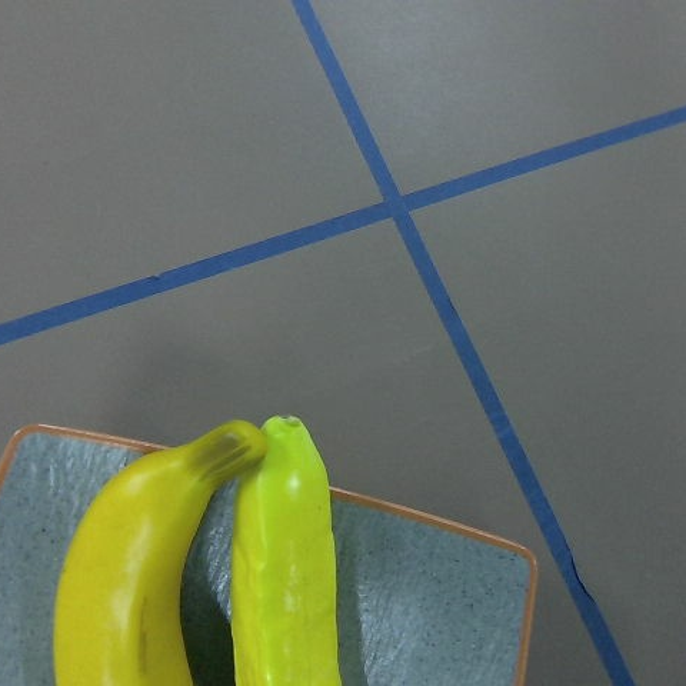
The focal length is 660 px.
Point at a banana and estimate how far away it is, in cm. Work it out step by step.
Pixel: (283, 553)
Endpoints: (232, 555), (334, 550)
Size in pixels = √((334 − 232)² + (555 − 550)²) = 102 px
Physical size ≈ 3.6 cm
Depth = focal length × physical size / size in pixels = 660 × 3.6 / 102 = 23.3 cm
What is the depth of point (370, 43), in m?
0.402
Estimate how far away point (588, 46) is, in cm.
43.0
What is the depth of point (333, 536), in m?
0.263
